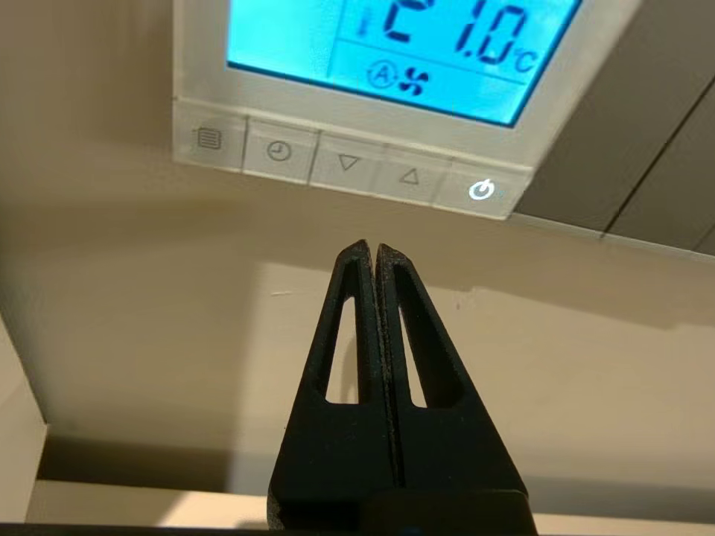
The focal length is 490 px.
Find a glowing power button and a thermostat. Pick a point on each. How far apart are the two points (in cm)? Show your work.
Glowing power button: at (483, 188), depth: about 11.9 cm
Thermostat: at (397, 99), depth: about 10.4 cm
Gap across the image: about 2.9 cm
Depth gap = 11.9 - 10.4 = 1.5 cm
Straight-line distance = sqrt(gap across the image^2 + depth gap^2) = sqrt(2.9^2 + 1.5^2) = 3.3 cm
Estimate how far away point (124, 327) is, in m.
0.180
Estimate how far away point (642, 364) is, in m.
0.206
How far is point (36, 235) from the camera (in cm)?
14.8
